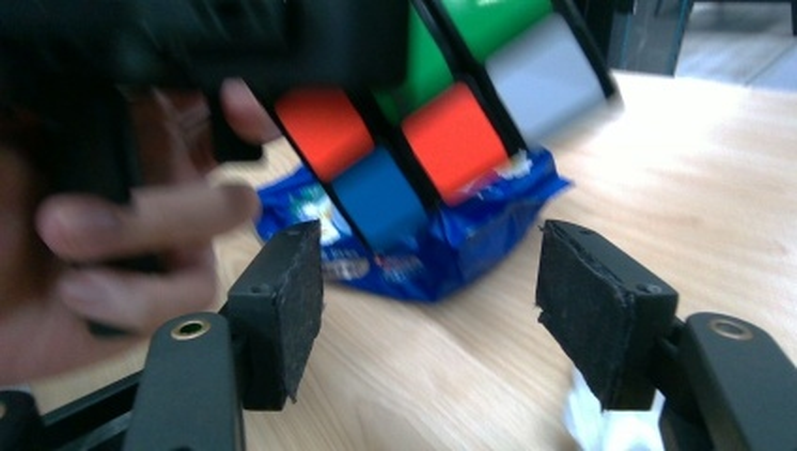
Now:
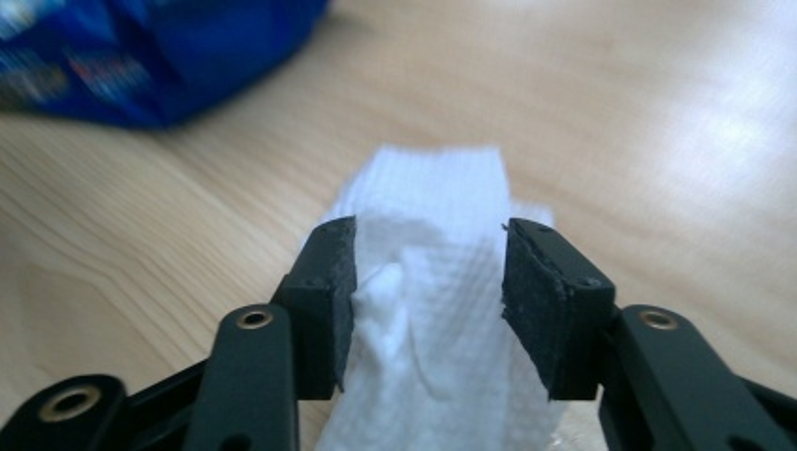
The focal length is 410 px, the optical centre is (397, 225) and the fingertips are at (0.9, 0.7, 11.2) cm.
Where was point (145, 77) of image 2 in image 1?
[423, 270]
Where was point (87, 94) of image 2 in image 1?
[379, 277]
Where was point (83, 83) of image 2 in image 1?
[381, 271]
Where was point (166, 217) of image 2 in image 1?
[443, 371]
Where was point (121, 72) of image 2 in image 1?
[407, 265]
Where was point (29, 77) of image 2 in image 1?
[345, 264]
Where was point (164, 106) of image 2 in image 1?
[438, 291]
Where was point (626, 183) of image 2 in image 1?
out of view
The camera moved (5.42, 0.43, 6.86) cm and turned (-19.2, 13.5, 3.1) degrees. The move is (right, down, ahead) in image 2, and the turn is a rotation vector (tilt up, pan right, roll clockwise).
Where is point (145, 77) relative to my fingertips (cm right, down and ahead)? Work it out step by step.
In image 1: (423, 270)
Lens distortion: small
Corrected for the turn = (423, 270) rotated by (19.2, -13.5, -3.1) degrees = (323, 131)
Parallax in x = 323 − 145 = 178 px
Pixels from centre = 323 − 397 = -74 px
Depth = (focal length × move right − pixels from centre × move ahead) / parallax = (410 × 5.42 − (-74) × 6.86) / 178 = (2222.2 − (-507.64)) / 178 = 2729.84 / 178 = 15.3 cm
Right of the camera = (x − centre x) × depth / focal length = (145 − 397) × 15.3 / 410 = -9.4 cm
Down from the camera = (y − centre y) × depth / focal length = (77 − 225) × 15.3 / 410 = -5.5 cm
Offset = (right, down, depth) − fingertips = (-9.4, -5.5, 15.3) − (0.9, 0.7, 11.2) = (-10.3, -6.2, 4.1) cm
Between the fingers? no
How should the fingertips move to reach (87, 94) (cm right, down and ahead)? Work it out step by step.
In image 1: (379, 277)
Lens distortion: small
Corrected for the turn = (379, 277) rotated by (19.2, -13.5, -3.1) degrees = (277, 141)
Parallax in x = 277 − 87 = 190 px
Pixels from centre = 277 − 397 = -120 px
Depth = (focal length × move right − pixels from centre × move ahead) / parallax = (410 × 5.42 − (-120) × 6.86) / 190 = (2222.2 − (-823.2)) / 190 = 3045.4 / 190 = 16.0 cm
Right of the camera = (x − centre x) × depth / focal length = (87 − 397) × 16.0 / 410 = -12.1 cm
Down from the camera = (y − centre y) × depth / focal length = (94 − 225) × 16.0 / 410 = -5.1 cm
Offset = (right, down, depth) − fingertips = (-12.1, -5.1, 16.0) − (0.9, 0.7, 11.2) = (-13.0, -5.8, 4.8) cm
Between the fingers? no
